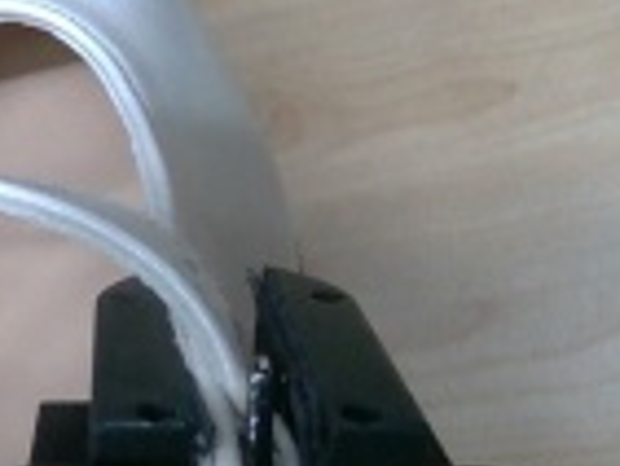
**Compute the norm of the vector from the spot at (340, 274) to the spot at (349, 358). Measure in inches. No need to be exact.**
6

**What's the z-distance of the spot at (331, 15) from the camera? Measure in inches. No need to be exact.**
11

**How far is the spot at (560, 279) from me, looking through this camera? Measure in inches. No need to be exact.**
9

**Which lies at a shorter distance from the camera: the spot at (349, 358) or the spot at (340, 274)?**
spot at (349, 358)

